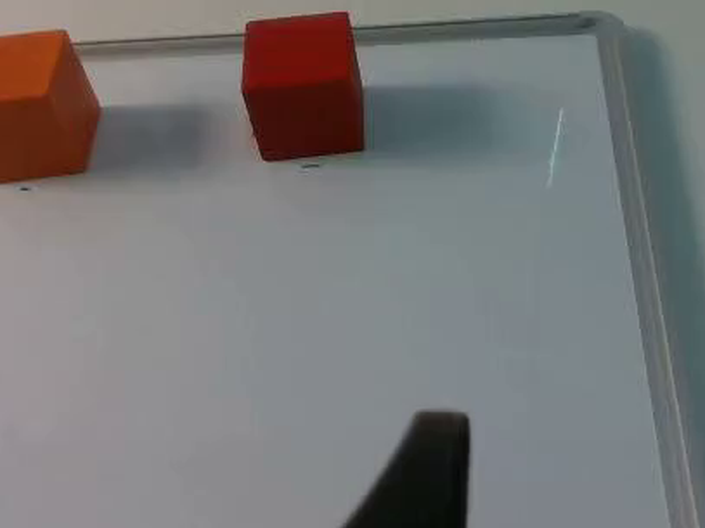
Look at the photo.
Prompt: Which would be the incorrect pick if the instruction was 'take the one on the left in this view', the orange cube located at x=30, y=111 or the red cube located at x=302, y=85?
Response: the red cube

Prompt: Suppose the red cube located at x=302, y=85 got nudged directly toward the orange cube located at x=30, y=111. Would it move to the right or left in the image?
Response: left

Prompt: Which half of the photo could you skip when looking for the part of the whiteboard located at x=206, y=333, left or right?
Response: right

